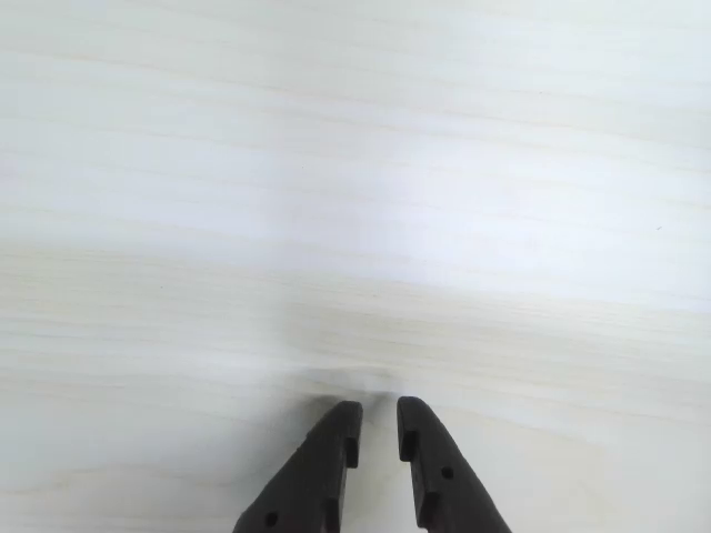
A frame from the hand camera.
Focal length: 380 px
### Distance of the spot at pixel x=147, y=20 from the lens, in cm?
12.7

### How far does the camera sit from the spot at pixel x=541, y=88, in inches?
5.1

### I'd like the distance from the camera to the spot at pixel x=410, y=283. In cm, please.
13.0

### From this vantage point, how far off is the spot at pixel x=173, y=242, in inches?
5.0

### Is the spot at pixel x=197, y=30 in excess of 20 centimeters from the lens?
no

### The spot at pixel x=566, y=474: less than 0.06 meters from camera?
no

